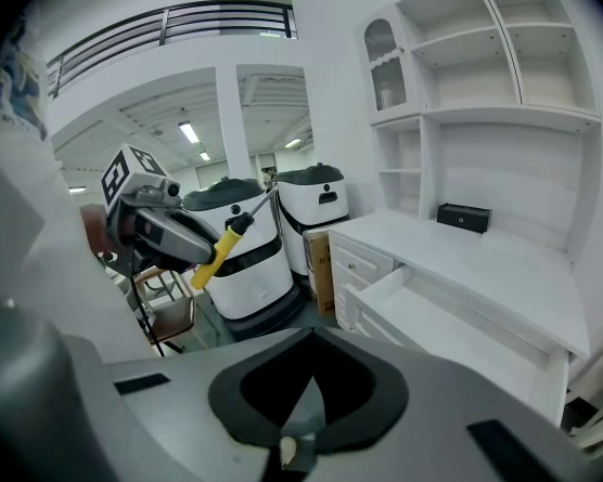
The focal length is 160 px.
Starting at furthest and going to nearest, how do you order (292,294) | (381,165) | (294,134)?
(294,134) > (292,294) > (381,165)

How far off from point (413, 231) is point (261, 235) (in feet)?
2.66

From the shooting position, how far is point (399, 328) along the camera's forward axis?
10.25 inches

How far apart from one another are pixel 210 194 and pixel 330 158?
1.20 m

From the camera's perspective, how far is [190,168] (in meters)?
4.35

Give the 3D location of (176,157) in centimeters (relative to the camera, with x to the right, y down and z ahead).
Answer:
(-361.8, -242.3, 391.8)

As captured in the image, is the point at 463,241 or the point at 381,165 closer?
the point at 463,241

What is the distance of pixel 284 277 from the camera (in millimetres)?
1167

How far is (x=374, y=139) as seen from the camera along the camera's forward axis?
760mm

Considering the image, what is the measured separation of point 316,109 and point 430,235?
169.9 centimetres

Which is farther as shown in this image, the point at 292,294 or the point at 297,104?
the point at 297,104

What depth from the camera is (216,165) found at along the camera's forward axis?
4.53 metres

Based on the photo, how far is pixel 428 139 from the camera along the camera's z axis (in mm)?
549

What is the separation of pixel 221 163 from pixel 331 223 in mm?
4803

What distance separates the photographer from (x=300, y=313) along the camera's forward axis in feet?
4.14

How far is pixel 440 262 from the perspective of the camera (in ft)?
1.26

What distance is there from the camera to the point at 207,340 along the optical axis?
109.6 cm

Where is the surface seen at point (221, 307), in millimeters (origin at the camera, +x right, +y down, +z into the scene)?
(-526, 423, 976)

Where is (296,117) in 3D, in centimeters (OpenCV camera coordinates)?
(-16.8, -304.6, 356.6)

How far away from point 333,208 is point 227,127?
52.16 inches

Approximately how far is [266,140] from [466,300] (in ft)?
16.83

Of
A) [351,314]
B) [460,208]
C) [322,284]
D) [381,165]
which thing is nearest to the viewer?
[351,314]

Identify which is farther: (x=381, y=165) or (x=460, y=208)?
(x=381, y=165)
